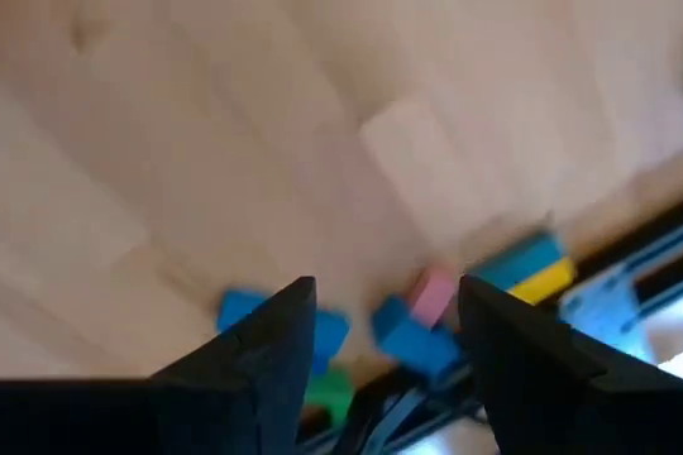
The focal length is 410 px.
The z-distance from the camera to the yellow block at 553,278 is 30.6 cm.
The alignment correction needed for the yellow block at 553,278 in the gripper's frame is 14.2 cm to the right and 9.0 cm down.
